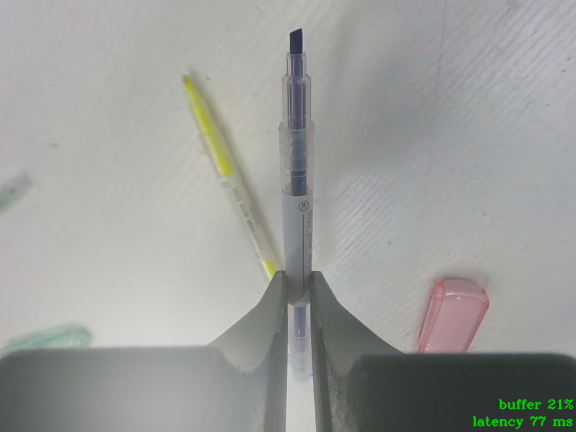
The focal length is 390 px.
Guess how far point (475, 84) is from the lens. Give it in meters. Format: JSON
{"result_m": 0.150}
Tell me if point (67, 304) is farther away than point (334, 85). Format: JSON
{"result": true}
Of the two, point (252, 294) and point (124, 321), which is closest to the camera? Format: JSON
{"result": "point (252, 294)"}
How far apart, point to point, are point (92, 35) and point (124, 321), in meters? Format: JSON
{"result_m": 0.172}
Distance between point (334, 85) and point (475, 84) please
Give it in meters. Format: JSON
{"result_m": 0.055}
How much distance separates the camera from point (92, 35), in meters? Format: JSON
{"result_m": 0.173}
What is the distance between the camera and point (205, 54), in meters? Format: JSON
{"result_m": 0.166}
